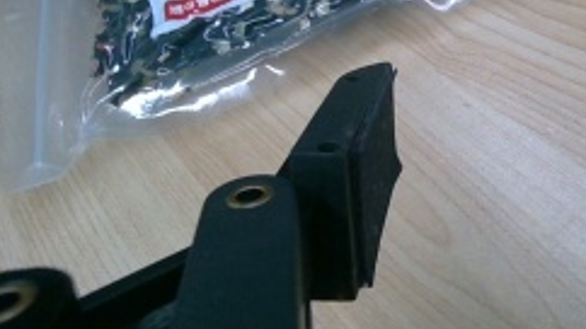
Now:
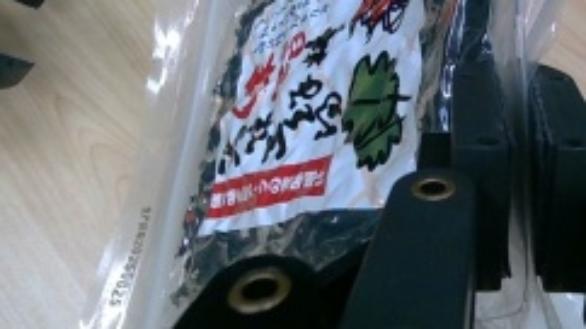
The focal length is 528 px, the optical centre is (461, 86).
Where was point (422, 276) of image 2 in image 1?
on the gripper
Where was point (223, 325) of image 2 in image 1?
on the gripper
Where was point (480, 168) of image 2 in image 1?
on the gripper
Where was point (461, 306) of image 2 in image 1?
on the gripper
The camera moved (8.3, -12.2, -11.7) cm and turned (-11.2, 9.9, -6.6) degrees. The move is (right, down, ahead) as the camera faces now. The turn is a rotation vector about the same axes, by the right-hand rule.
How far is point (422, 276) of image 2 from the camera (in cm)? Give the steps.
In image 1: it moves with the camera, so can't triangulate
Depth by eye ≈ 5.7 cm
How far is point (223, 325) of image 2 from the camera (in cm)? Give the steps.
In image 1: it moves with the camera, so can't triangulate
Depth by eye ≈ 5.3 cm
